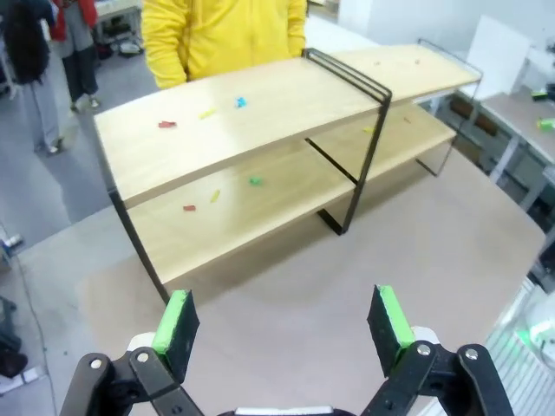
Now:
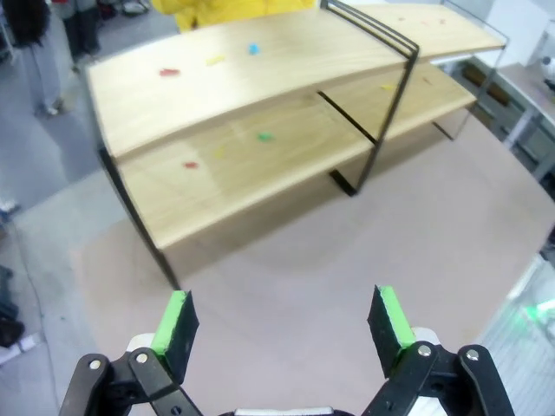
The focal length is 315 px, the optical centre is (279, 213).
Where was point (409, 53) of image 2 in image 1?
[383, 98]
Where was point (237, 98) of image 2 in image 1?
[228, 149]
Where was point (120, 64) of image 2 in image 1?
[124, 116]
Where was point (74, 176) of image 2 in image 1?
[76, 215]
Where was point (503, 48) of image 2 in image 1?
[478, 82]
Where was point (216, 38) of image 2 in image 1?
[207, 92]
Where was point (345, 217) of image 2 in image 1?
[334, 254]
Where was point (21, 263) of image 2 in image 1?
[24, 298]
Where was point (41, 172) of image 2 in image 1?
[42, 210]
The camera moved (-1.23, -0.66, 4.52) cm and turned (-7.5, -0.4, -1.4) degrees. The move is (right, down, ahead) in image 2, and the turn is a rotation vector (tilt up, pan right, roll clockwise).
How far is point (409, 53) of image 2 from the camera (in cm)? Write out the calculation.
Same point in image 1: (383, 98)
Lens distortion: too large to triangulate
Depth by eye ~ 38.1 cm
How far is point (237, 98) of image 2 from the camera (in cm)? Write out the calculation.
Same point in image 1: (228, 149)
Lens distortion: too large to triangulate
Depth by eye ~ 29.6 cm
